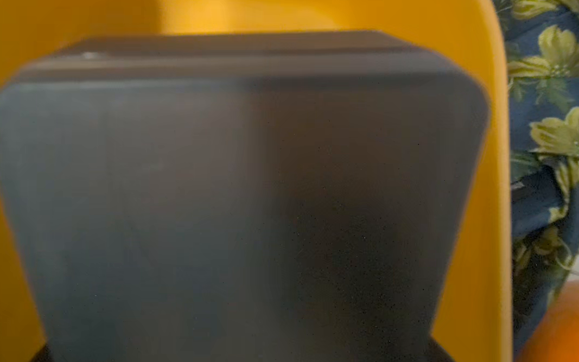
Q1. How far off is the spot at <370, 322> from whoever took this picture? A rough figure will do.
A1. about 7 cm

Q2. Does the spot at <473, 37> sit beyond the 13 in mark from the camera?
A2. no

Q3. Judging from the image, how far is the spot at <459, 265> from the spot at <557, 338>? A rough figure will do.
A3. about 8 cm

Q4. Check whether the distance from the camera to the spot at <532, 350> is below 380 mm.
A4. yes

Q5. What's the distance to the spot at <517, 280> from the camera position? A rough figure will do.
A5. about 21 cm

